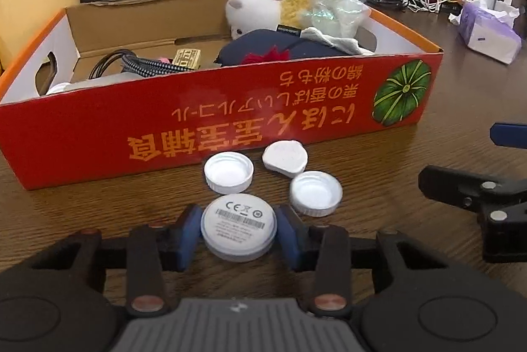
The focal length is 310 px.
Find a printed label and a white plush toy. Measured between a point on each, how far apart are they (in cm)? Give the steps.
Printed label: at (237, 227), depth ≈ 14.7 cm
White plush toy: at (255, 10), depth ≈ 33.3 cm
Difference in the image plane ≈ 18.5 cm
Depth difference = 33.3 - 14.7 = 18.6 cm
Total distance = √(difference in the image plane² + depth difference²) = √(18.5² + 18.6²) = 26.2 cm
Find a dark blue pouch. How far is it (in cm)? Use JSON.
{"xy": [275, 52], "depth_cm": 22.0}
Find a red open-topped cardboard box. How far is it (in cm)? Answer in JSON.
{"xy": [200, 128], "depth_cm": 18.6}
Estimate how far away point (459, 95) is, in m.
0.297
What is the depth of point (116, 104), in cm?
15.9
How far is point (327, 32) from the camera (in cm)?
28.0
